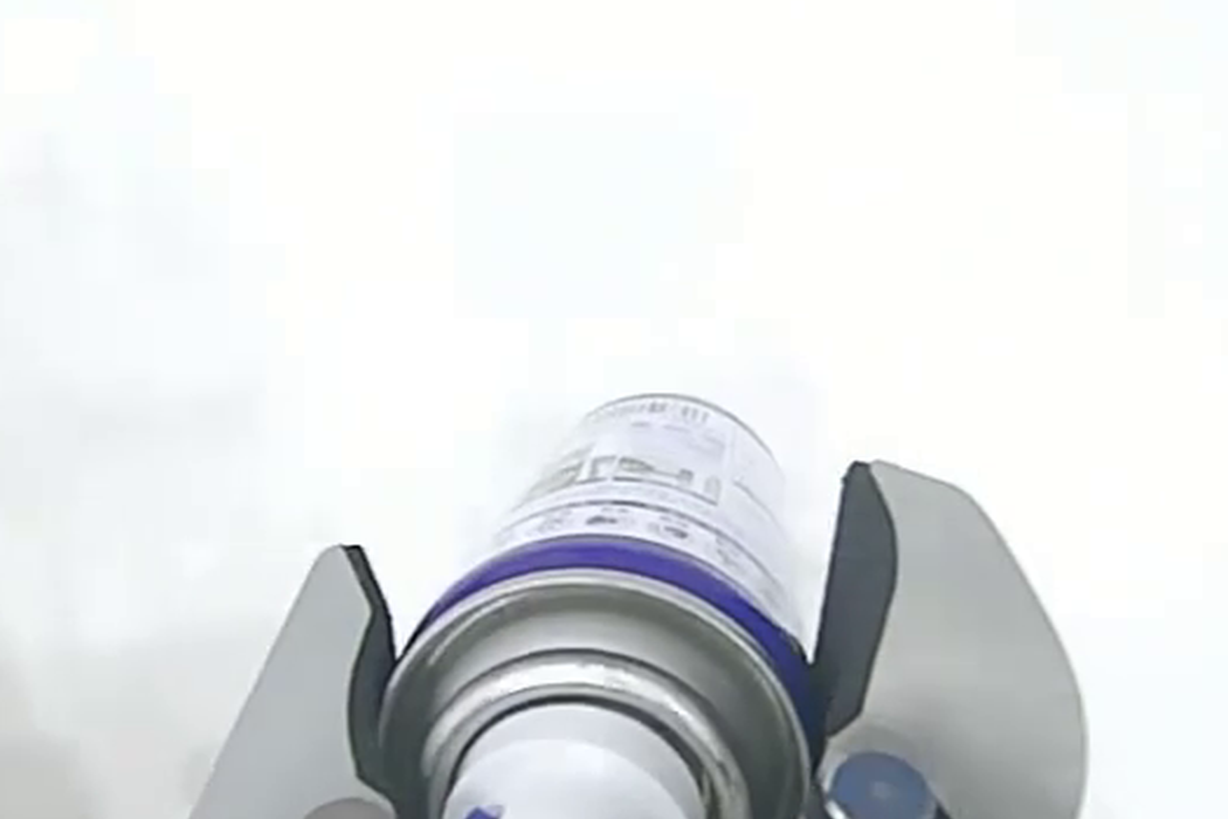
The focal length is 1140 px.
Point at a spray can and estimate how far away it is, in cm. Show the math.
Location: (599, 707)
Opposite edges: (386, 741), (806, 657)
Size in pixels = sqrt((806 - 386)^2 + (741 - 657)^2) = 428 px
Real size: about 3.8 cm
Depth = focal length * real size / size in pixels = 1140 * 3.8 / 428 = 10.1 cm
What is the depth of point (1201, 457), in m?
0.228
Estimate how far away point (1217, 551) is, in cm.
23.1
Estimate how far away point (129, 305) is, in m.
0.266
